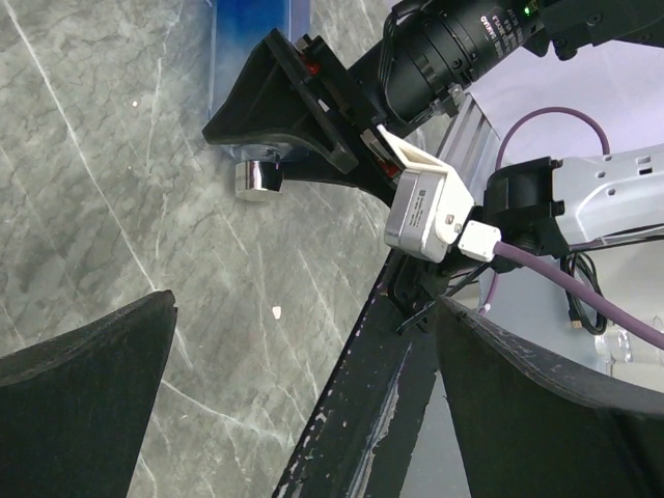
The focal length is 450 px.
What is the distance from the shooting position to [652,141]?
2.038 feet

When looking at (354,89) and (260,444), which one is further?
(260,444)

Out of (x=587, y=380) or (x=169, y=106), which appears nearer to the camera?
(x=587, y=380)

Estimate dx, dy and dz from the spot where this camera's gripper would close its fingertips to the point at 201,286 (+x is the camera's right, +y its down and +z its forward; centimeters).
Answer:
(-8.2, 0.8, 16.2)

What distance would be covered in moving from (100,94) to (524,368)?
307 millimetres

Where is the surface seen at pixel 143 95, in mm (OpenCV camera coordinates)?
(-134, -108, 313)

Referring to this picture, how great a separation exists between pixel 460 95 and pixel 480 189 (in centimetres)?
37.9

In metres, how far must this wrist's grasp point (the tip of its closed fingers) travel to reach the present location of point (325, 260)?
0.249

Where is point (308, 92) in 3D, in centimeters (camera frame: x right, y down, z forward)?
(-1.3, -8.8, 25.3)

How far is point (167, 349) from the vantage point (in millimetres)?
144

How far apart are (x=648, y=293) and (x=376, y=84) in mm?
997

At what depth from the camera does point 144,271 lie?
0.286 metres

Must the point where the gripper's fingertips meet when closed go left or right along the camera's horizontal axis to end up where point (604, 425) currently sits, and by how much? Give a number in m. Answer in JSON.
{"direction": "right", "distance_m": 0.047}

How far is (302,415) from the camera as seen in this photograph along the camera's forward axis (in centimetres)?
34.4

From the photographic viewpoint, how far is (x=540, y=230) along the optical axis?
38.9cm

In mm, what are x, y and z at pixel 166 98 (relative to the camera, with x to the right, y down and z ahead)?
(-122, -111, 326)

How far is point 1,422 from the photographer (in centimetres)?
6.8

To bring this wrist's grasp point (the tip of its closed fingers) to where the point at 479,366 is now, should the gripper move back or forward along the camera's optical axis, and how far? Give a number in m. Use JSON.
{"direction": "back", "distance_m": 0.041}

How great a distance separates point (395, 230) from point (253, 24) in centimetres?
20.0

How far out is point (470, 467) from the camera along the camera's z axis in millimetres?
113

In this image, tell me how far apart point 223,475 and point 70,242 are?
0.584 feet

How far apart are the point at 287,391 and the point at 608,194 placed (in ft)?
0.973

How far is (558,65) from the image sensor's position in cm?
60.5

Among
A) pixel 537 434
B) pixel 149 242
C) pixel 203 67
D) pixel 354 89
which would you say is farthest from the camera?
pixel 203 67

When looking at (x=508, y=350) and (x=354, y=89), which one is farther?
(x=354, y=89)

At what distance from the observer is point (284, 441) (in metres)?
0.328

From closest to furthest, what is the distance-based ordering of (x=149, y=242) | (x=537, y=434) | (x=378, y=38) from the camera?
(x=537, y=434)
(x=149, y=242)
(x=378, y=38)
